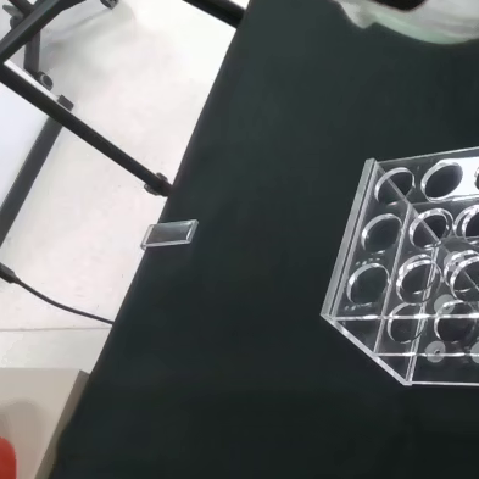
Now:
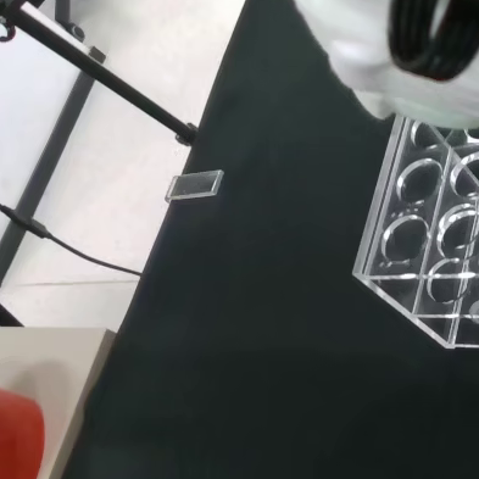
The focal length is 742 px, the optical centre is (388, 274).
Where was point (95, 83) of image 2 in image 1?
[63, 130]
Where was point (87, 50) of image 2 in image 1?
[55, 97]
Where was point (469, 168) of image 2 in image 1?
[426, 223]
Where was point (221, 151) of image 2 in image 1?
[196, 202]
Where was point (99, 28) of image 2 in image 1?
[68, 77]
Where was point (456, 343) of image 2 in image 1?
[413, 380]
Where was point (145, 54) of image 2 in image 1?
[114, 104]
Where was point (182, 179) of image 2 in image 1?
[157, 228]
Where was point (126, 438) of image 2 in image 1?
[98, 473]
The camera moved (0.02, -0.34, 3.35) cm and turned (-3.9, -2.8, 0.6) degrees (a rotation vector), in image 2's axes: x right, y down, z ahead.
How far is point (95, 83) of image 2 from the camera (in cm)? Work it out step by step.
In image 1: (63, 130)
Lens distortion: small
Without the rotation = (63, 130) rotated by (3.9, 2.8, -0.6) degrees = (99, 83)
Parallax in x = 99 - 95 = 4 px, too small to triangulate
Depth by eye ≈ 235.2 cm
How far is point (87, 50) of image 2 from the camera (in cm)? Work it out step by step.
In image 1: (55, 97)
Lens distortion: small
Without the rotation = (55, 97) rotated by (3.9, 2.8, -0.6) degrees = (90, 50)
Parallax in x = 90 - 87 = 3 px, too small to triangulate
Depth by eye ≈ 241.3 cm
